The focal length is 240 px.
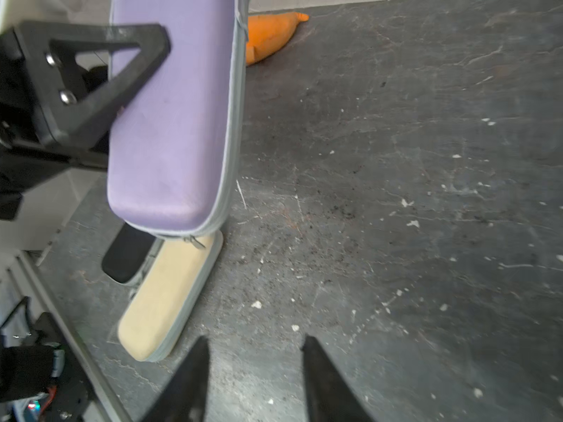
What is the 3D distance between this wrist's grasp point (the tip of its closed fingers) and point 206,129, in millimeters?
101

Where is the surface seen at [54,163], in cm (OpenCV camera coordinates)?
(-12.9, -2.5, 12.2)

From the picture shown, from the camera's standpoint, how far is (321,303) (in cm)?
26.8

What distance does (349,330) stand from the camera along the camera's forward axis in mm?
253

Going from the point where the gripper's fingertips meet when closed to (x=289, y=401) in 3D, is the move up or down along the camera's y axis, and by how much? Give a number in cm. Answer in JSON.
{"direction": "down", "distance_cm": 12.8}

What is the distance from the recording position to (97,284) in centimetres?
35.0

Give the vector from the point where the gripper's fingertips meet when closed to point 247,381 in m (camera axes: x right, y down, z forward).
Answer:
(-0.029, 0.122, 0.159)

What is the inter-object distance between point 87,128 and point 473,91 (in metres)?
0.418

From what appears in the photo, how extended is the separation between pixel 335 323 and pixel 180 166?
221 millimetres

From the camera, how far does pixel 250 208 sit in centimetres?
33.8

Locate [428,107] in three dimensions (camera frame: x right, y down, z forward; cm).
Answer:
(19.2, -12.9, 33.4)

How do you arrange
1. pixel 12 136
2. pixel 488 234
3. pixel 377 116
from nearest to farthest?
pixel 12 136 → pixel 488 234 → pixel 377 116

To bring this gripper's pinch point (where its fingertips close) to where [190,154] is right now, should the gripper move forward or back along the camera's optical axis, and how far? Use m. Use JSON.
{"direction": "forward", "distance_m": 0.027}

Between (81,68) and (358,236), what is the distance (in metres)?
0.285

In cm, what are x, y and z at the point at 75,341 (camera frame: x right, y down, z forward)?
(-30.4, 18.0, 31.9)

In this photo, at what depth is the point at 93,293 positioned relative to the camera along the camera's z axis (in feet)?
1.134

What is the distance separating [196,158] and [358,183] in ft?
0.787

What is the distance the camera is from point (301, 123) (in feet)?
1.238

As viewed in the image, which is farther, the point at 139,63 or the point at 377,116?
the point at 377,116

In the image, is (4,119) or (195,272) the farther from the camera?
(195,272)

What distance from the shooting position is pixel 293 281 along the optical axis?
28.5 cm

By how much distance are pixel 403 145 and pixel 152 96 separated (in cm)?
30.0

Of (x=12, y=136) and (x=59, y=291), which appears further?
(x=59, y=291)

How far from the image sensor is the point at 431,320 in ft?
0.795

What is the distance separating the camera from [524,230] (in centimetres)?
25.6

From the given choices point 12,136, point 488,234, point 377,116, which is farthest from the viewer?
point 377,116

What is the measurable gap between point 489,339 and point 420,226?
0.108 metres
